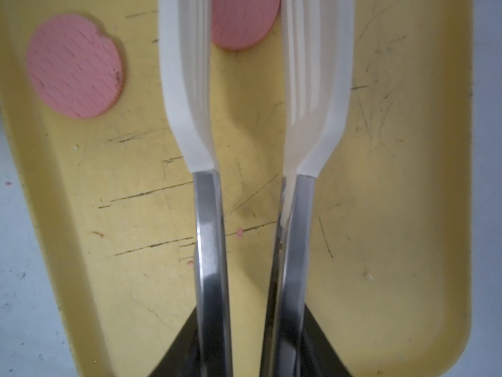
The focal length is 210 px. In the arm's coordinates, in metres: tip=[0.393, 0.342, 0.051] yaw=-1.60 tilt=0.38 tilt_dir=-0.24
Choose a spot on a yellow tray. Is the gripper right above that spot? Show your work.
Yellow tray: pixel (107, 178)
Going straight down, the gripper lands at: (247, 277)
Error right in the picture: about -0.076 m
Error up in the picture: about 0.053 m
Picture right, in the arm's axes = (cos(yaw), sin(yaw)) = (cos(-1.60), sin(-1.60)) = (-0.029, -1.000)
Picture up, in the arm's axes = (-sin(yaw), cos(yaw)) = (1.000, -0.029)
Move = error right * picture right + error up * picture up = -0.076 * (-0.029, -1.000) + 0.053 * (1.000, -0.029) = (0.055, 0.074) m
Goal = tip + move = (0.393, 0.342) + (0.055, 0.074) = (0.448, 0.416) m
Length of the move = sqrt(0.055^2 + 0.074^2) = 0.092 m
Lined up (within 0.02 m)? 0.092 >= 0.02, so no
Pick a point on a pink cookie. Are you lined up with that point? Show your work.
Pink cookie: pixel (74, 60)
Going straight down, the gripper lands at: (247, 277)
Error right in the picture: about -0.085 m
Error up in the picture: about 0.106 m
Picture right, in the arm's axes = (cos(yaw), sin(yaw)) = (cos(-1.60), sin(-1.60)) = (-0.029, -1.000)
Picture up, in the arm's axes = (-sin(yaw), cos(yaw)) = (1.000, -0.029)
Move = error right * picture right + error up * picture up = -0.085 * (-0.029, -1.000) + 0.106 * (1.000, -0.029) = (0.108, 0.082) m
Goal = tip + move = (0.393, 0.342) + (0.108, 0.082) = (0.501, 0.424) m
Length of the move = sqrt(0.108^2 + 0.082^2) = 0.136 m
Lined up (within 0.02 m)? 0.136 >= 0.02, so no
